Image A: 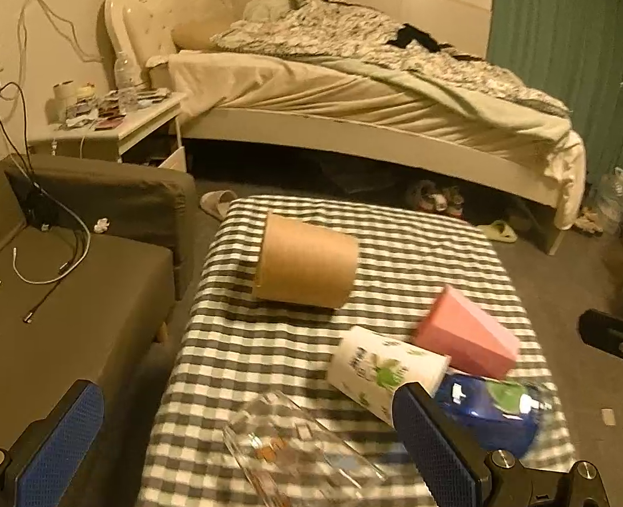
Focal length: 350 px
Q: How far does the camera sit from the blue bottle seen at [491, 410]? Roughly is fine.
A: The camera is separated from the blue bottle seen at [491, 410] by 212 mm.
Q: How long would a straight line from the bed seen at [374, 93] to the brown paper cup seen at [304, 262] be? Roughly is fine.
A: Measured in 3D, the distance from the bed seen at [374, 93] to the brown paper cup seen at [304, 262] is 1144 mm.
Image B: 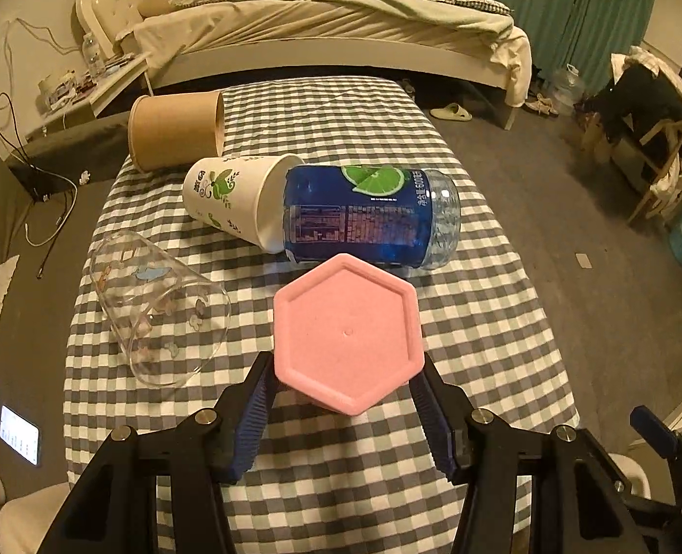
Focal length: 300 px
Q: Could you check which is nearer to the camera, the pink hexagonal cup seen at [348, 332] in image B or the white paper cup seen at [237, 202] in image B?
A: Out of the pink hexagonal cup seen at [348, 332] in image B and the white paper cup seen at [237, 202] in image B, closest to the camera is the pink hexagonal cup.
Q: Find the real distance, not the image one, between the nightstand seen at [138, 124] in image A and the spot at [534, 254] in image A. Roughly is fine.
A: The spot at [534, 254] in image A lies at a distance from the nightstand seen at [138, 124] in image A of about 1749 mm.
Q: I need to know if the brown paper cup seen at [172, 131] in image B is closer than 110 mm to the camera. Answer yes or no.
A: No
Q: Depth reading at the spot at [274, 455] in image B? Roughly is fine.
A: The distance from the camera to the spot at [274, 455] in image B is 151 mm.
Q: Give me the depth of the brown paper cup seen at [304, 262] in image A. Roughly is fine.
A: In camera coordinates, the brown paper cup seen at [304, 262] in image A has a depth of 304 mm.
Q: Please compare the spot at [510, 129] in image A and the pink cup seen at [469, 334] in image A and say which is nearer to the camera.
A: From the camera's viewpoint, the closer of the spot at [510, 129] in image A and the pink cup seen at [469, 334] in image A is the pink cup seen at [469, 334] in image A.
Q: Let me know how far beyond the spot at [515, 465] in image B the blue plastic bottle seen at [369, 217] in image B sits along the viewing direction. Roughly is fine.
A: Relative to the camera, the blue plastic bottle seen at [369, 217] in image B is deeper than the spot at [515, 465] in image B by 120 mm.
